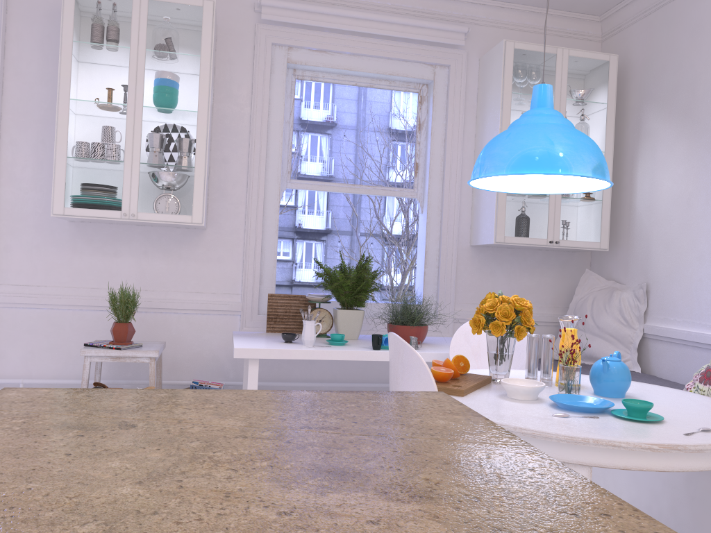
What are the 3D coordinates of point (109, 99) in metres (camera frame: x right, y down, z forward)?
(-1.38, -0.93, 3.44)

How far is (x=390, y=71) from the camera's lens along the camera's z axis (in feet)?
13.8

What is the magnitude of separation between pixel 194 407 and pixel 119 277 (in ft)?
10.7

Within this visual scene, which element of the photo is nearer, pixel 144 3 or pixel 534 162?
pixel 534 162

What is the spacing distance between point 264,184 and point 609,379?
8.51ft

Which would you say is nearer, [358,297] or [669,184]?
[358,297]

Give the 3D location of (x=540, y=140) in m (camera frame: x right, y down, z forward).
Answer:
(0.69, -0.47, 2.29)

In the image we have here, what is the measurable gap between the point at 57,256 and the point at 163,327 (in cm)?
76

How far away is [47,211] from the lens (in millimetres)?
3744

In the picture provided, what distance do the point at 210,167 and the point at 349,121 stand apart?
1.02 m

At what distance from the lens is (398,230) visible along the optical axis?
7663 millimetres

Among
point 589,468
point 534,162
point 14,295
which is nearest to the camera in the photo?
point 589,468

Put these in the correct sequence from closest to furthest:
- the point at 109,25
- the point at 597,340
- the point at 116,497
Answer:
1. the point at 116,497
2. the point at 109,25
3. the point at 597,340

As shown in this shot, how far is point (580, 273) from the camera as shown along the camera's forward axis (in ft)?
14.7

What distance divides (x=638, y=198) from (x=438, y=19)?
180 centimetres

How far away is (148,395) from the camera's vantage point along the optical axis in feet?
2.83

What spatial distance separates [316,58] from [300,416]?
145 inches

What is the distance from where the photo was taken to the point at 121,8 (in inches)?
136

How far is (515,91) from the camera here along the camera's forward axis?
3944 mm

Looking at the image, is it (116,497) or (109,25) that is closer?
(116,497)

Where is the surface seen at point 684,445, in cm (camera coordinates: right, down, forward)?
(84, 46, 157)

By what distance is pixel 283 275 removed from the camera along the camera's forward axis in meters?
7.38

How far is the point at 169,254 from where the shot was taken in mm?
3892
